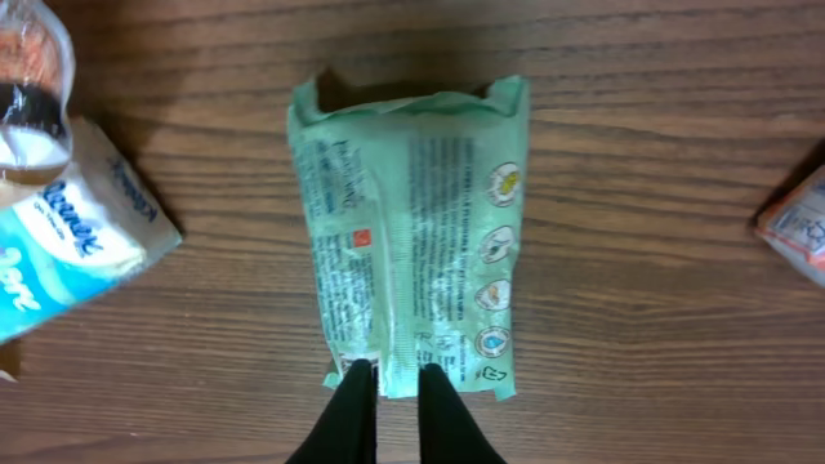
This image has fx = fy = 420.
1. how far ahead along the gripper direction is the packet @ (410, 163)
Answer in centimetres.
Roughly 4.0 centimetres.
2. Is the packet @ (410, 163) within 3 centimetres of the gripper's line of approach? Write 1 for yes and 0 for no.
0
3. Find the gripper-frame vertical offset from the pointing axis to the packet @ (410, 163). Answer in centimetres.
Up by 4.0 centimetres.
